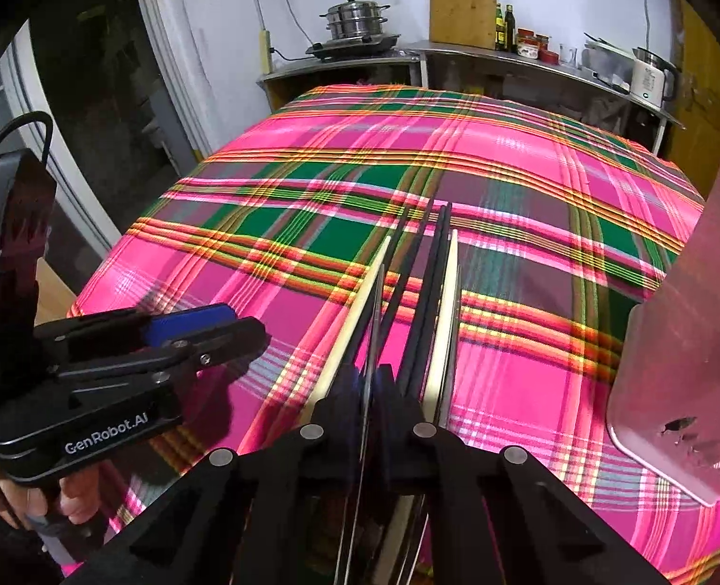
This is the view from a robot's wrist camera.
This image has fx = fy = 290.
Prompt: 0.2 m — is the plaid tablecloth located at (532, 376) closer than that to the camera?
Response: Yes

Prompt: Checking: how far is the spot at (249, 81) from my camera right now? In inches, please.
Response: 39.0 in

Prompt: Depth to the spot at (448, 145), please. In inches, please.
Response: 9.7 in

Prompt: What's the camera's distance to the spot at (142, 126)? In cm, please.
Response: 176.8 cm

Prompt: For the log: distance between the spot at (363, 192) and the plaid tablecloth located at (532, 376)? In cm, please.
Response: 17.4 cm

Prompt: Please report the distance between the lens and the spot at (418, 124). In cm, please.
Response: 29.5 cm

